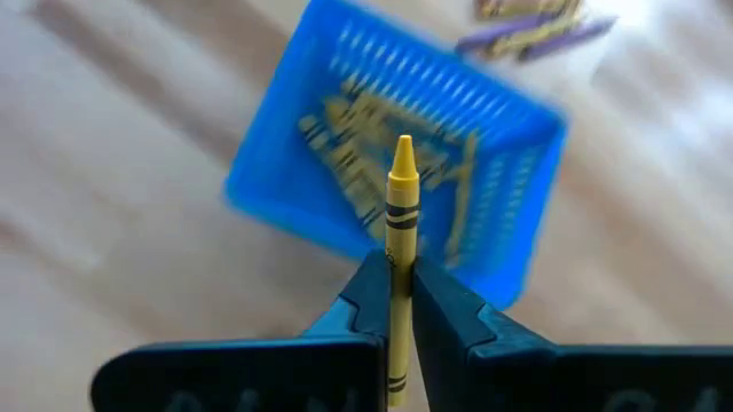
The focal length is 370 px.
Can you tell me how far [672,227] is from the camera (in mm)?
294

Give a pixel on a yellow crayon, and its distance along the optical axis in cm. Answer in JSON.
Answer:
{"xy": [400, 196], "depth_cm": 9.1}

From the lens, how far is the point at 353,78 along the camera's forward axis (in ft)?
0.739

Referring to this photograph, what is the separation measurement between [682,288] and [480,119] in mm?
224

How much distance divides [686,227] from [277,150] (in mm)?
323

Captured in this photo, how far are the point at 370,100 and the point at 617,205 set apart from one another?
0.678ft

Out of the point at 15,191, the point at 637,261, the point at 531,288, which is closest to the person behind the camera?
the point at 15,191

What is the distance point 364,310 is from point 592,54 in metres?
0.312

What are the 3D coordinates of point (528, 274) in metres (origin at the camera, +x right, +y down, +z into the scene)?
(0.109, 0.047, 0.258)

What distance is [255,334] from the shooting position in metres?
0.211

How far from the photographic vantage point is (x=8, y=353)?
18.3 cm

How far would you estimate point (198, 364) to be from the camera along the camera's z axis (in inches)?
1.38

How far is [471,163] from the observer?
0.791ft

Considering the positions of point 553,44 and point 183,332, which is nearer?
point 183,332

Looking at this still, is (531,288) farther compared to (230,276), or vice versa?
(531,288)

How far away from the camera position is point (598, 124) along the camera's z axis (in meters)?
0.285

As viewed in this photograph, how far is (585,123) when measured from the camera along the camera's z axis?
0.282 m

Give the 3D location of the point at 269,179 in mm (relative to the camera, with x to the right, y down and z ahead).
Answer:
(-57, -15, 207)
